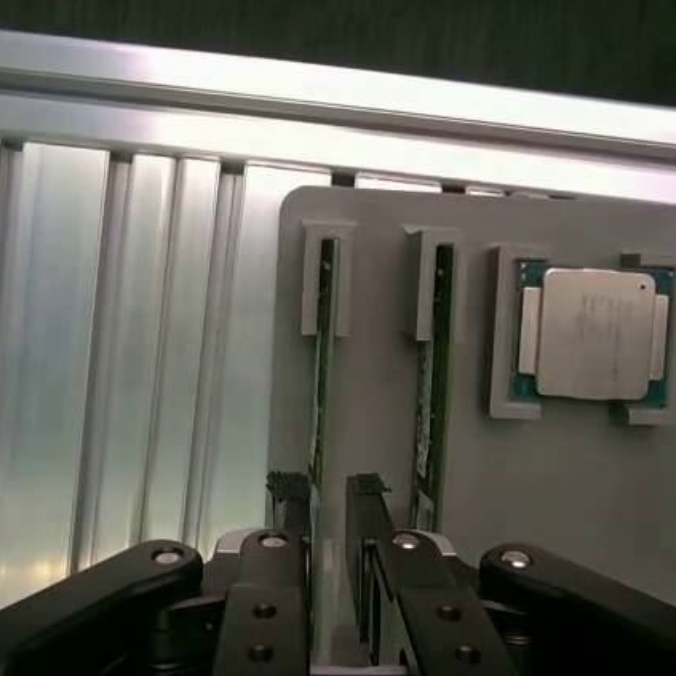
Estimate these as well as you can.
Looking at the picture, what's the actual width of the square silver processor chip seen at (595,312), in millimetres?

37 millimetres wide.

